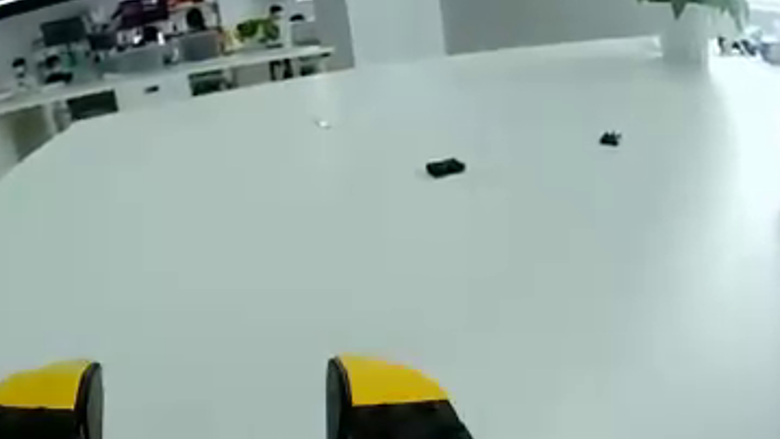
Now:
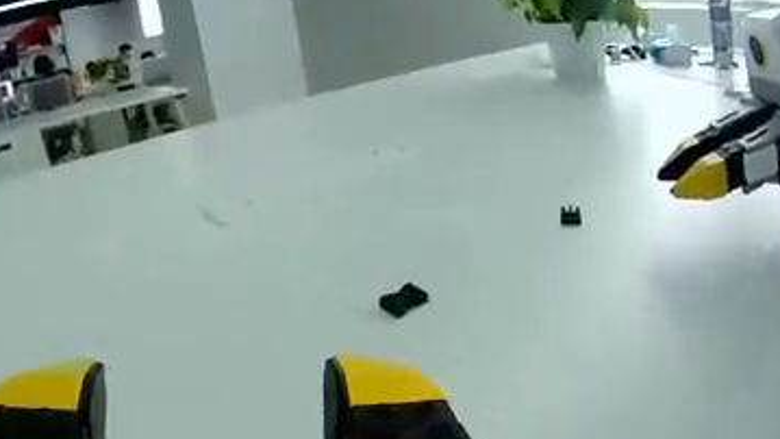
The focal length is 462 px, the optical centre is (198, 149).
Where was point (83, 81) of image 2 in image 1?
[233, 39]
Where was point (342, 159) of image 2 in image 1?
[441, 94]
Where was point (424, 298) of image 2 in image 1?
[464, 170]
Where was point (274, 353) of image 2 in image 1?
[340, 190]
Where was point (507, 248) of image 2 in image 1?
[547, 152]
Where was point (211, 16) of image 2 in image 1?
out of view
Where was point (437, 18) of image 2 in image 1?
[573, 0]
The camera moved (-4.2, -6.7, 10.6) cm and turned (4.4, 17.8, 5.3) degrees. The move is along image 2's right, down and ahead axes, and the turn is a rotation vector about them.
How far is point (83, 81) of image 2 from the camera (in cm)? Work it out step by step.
Same point in image 1: (233, 39)
Lens distortion: small
With the camera's turn undone = (233, 39) rotated by (-4.4, -17.8, -5.3) degrees = (79, 78)
Parallax in x = 79 − 83 = -4 px, too small to triangulate
Estimated depth ≈ 422.3 cm
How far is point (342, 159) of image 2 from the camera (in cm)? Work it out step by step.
Same point in image 1: (441, 94)
Lens distortion: too large to triangulate
Estimated depth ≈ 58.6 cm
